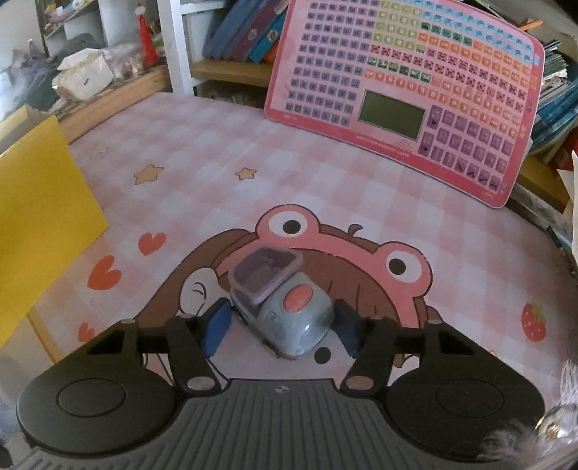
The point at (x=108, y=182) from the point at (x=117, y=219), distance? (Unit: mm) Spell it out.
Seventy-two millimetres
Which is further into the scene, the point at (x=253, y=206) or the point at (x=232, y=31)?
The point at (x=232, y=31)
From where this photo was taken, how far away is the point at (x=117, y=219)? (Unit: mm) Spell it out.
Two hundred twenty-one millimetres
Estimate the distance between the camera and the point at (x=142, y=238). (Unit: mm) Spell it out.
Two hundred six millimetres
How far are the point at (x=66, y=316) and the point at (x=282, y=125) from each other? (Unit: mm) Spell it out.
Three hundred ten millimetres
